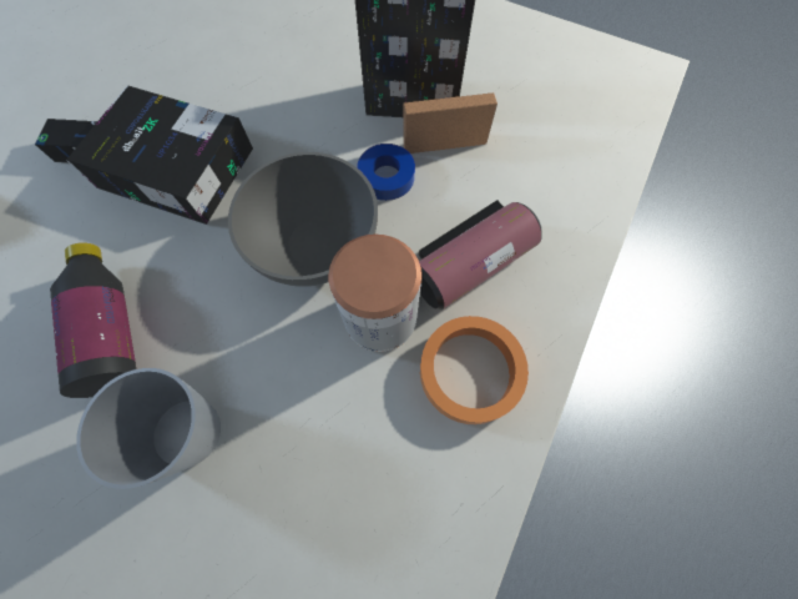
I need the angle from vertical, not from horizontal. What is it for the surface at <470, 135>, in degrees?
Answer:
approximately 0°
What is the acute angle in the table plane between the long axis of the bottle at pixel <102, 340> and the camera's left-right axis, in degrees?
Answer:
approximately 68°
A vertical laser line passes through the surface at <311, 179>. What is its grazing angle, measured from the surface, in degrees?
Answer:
approximately 29°
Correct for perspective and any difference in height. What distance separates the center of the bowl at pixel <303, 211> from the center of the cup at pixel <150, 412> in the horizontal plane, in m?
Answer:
approximately 0.226 metres
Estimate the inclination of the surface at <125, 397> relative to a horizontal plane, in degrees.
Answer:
approximately 81°
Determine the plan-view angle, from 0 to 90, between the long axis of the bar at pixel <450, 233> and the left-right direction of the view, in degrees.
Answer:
approximately 36°
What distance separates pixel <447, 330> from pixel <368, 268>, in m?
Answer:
approximately 0.114 metres
